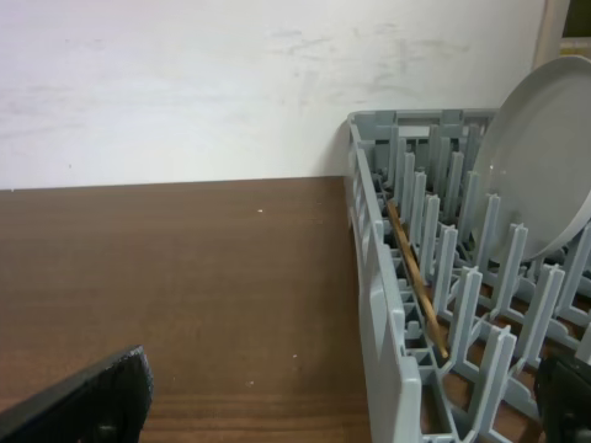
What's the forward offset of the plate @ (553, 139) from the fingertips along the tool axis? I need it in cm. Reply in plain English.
Along the gripper's pointing direction, the plate @ (553, 139) lies ahead of the fingertips by 28.1 centimeters.
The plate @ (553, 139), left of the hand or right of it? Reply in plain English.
To reach the plate @ (553, 139), the hand has to go right.
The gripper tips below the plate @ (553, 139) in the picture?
Yes.
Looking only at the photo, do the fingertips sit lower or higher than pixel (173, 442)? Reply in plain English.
In the photo, the fingertips appear higher than pixel (173, 442).
